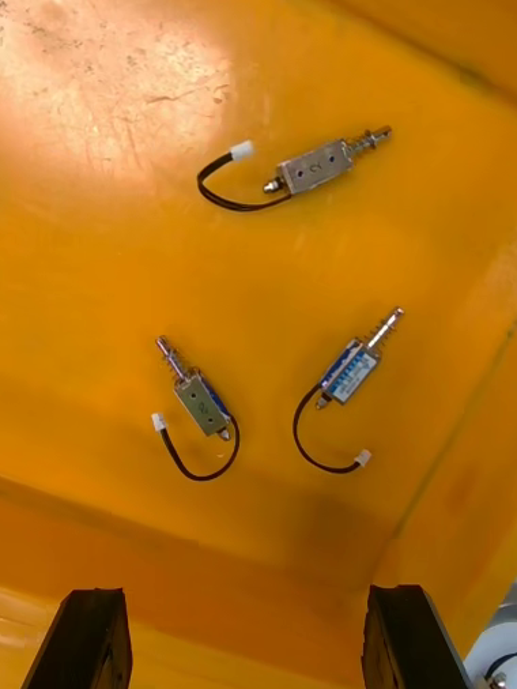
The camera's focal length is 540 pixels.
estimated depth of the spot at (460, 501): 10.4 inches
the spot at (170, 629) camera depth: 9.1 inches
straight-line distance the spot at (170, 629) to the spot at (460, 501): 5.9 inches
